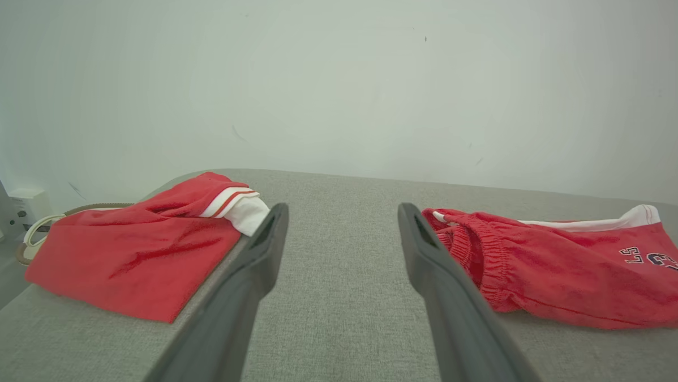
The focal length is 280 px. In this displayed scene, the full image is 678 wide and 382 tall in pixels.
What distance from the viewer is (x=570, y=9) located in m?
0.502

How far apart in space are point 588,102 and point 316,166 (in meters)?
0.613

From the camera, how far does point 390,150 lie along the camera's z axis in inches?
24.57

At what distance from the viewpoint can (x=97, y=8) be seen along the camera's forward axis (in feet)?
1.669

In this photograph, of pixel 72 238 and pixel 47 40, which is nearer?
pixel 72 238

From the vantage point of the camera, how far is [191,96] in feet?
1.899

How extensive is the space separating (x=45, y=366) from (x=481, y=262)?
1.080 ft

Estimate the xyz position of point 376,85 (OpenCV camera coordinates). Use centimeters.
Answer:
(7.7, -21.8, 56.6)

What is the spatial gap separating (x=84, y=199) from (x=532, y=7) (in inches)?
43.56

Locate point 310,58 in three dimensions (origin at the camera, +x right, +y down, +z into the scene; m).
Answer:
(-0.058, -0.266, 0.547)

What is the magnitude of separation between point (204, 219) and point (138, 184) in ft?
1.820

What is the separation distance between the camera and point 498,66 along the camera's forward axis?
1.796 feet

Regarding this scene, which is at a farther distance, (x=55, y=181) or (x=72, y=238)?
(x=55, y=181)

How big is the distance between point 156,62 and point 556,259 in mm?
723

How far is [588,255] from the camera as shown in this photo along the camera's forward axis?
0.721ft

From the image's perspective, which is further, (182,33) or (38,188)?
(38,188)

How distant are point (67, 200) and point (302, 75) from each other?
69.5 cm

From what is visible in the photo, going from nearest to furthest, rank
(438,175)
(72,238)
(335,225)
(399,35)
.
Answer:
(72,238)
(335,225)
(399,35)
(438,175)

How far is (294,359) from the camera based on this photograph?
191 mm

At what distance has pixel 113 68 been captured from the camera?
0.556 m

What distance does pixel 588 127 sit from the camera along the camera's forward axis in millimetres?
596

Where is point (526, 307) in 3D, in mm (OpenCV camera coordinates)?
(143, 89, 209)

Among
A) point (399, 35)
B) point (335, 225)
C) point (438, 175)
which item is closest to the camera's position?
point (335, 225)
